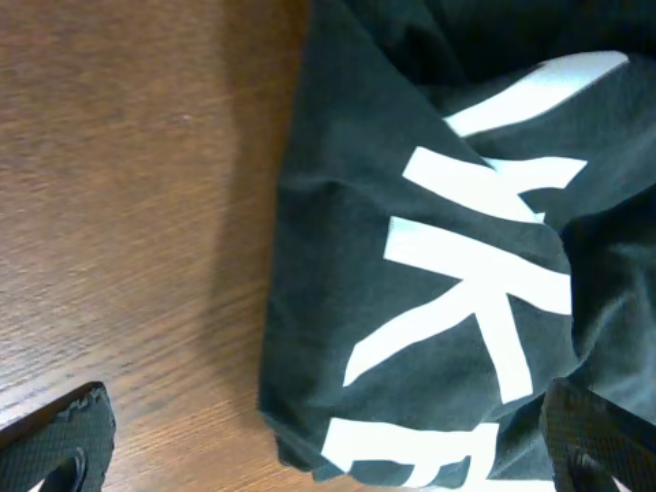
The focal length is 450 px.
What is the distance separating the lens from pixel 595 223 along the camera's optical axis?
21.7 cm

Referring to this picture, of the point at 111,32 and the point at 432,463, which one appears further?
the point at 432,463

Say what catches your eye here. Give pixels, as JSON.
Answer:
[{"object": "shirt", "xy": [480, 246]}]

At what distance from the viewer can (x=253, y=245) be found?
17.2cm

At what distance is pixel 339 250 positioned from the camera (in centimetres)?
14.8

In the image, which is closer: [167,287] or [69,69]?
[69,69]

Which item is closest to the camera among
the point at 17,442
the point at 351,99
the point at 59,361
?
the point at 17,442

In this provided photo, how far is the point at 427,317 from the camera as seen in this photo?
6.42 inches

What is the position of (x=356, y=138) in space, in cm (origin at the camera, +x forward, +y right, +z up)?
(13.5, 0.9, 3.3)

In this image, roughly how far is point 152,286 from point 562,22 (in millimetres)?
187

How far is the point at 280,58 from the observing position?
0.151 m

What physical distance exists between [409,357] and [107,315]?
0.113 m

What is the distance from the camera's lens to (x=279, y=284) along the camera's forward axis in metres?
0.160

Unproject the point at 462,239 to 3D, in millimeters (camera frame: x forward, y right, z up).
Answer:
(159, 48, 2)

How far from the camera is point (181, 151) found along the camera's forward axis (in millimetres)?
152

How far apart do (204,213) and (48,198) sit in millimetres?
50

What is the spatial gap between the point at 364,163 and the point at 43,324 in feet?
0.417

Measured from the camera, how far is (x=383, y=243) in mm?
150
